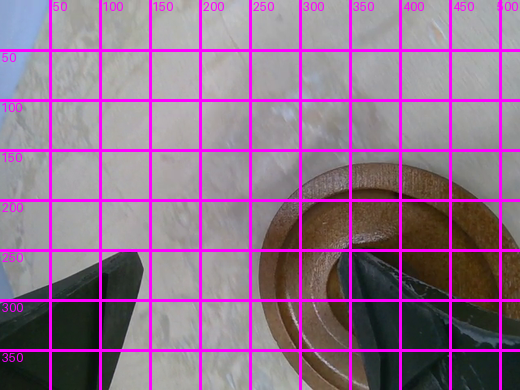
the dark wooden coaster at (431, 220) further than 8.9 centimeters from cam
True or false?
True.

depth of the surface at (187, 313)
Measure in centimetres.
I'd estimate 21.7 centimeters.

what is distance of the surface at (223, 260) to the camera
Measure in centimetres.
19.7 centimeters from the camera.

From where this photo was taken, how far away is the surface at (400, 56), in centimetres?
Roughly 13.9 centimeters.

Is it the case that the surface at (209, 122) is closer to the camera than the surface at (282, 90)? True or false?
False.

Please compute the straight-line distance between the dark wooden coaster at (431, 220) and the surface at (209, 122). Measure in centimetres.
Best guess: 12.5 centimeters.

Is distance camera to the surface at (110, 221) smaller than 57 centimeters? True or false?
True.

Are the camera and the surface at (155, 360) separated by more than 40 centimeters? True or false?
False.

